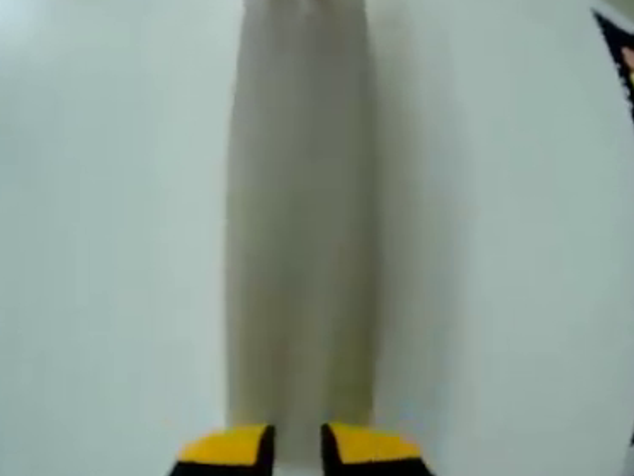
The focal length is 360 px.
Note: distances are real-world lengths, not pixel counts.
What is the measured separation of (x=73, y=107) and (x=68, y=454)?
20.4 centimetres

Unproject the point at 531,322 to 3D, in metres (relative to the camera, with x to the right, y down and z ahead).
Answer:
(0.104, 0.038, 0.146)

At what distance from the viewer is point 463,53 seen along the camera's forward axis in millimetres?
162

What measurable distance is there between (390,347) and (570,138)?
152 millimetres

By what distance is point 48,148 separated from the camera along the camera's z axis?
16.0 cm

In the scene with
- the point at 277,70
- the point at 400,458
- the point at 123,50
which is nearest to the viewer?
the point at 400,458

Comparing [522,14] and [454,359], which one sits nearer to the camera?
[454,359]

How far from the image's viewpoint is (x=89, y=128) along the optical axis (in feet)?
0.527

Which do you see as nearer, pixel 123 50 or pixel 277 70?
pixel 277 70

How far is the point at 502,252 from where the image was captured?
0.150 meters

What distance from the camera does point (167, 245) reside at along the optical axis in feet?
0.499

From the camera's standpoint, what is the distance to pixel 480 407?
141 millimetres

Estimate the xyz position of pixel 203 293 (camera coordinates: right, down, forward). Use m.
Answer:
(-0.050, 0.024, 0.149)

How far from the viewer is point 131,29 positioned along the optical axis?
0.168 m

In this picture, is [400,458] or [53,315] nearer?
[400,458]

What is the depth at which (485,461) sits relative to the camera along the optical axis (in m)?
0.138

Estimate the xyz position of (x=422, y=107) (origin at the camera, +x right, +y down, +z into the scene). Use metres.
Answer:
(0.051, -0.063, 0.158)

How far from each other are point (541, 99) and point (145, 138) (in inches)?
8.32

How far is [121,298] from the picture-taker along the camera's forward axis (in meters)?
0.150

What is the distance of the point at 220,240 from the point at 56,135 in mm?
126

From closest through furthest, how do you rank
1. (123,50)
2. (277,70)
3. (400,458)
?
(400,458)
(277,70)
(123,50)

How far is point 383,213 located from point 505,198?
2.44 inches

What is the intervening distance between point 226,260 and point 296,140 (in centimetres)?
5.8
